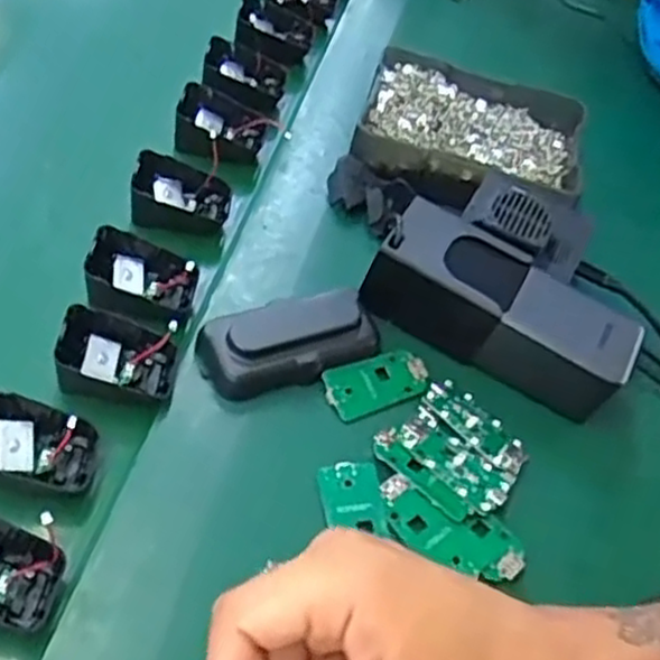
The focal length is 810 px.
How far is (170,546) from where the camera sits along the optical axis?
1.356ft

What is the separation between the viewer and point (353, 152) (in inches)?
22.63

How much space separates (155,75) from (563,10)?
41.0 centimetres

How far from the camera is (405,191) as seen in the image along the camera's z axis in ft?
1.88

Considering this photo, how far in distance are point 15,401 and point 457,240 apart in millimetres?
279

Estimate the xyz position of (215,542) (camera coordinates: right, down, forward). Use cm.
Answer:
(-6.0, 11.0, 41.9)

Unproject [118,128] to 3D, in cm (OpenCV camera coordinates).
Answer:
(-17.8, -16.9, 65.1)

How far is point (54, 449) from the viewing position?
16.52 inches

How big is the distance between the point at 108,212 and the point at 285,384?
0.24 meters

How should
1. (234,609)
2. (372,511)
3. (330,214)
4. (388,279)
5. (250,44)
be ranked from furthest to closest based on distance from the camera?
(250,44), (330,214), (388,279), (372,511), (234,609)

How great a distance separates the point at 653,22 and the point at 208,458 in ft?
1.96

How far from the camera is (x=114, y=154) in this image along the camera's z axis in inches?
25.16

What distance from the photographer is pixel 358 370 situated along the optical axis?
49.2 centimetres

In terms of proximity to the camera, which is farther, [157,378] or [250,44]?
[250,44]

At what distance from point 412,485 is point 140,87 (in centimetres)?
41.5

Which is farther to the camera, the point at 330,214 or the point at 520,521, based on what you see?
the point at 330,214

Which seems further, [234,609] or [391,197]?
[391,197]

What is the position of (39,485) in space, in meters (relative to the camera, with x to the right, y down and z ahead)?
(-0.149, 0.080, 0.401)

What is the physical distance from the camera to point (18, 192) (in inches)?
23.79

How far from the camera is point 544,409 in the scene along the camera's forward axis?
51.7 cm

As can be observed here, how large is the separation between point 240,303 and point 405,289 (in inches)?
4.07

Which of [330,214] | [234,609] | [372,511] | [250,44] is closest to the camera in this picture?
[234,609]

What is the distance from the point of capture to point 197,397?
46.2cm
